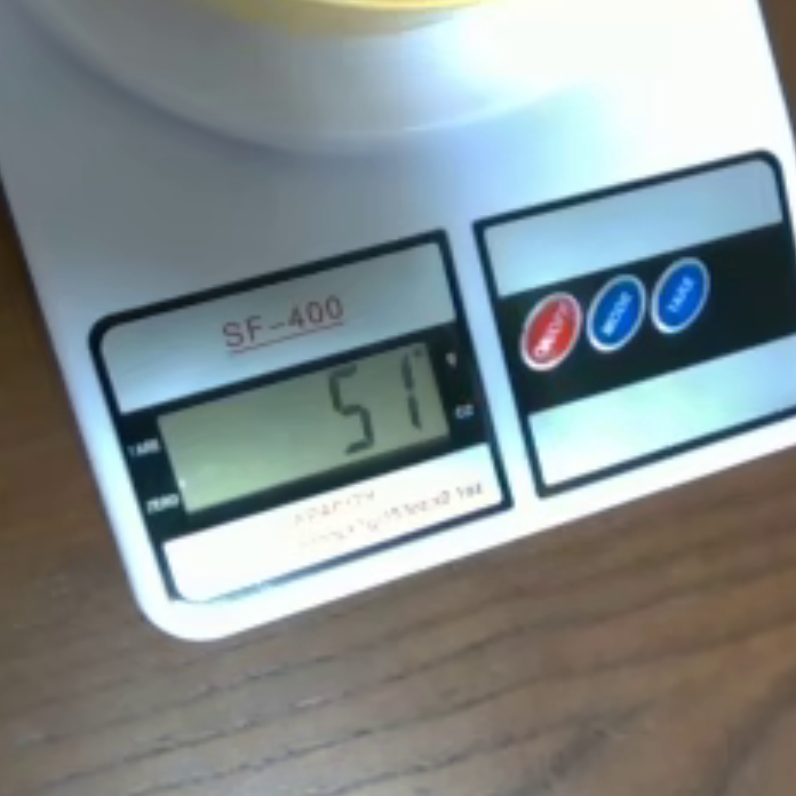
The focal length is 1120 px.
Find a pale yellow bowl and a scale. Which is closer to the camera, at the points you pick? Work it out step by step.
Pale yellow bowl: pixel (365, 8), depth ≈ 14.5 cm
Scale: pixel (427, 265), depth ≈ 21.0 cm
Comparison: 14.5 < 21.0
Closer: pale yellow bowl
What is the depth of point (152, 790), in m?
0.219
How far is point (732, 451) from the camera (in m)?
0.234
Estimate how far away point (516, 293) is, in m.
0.216
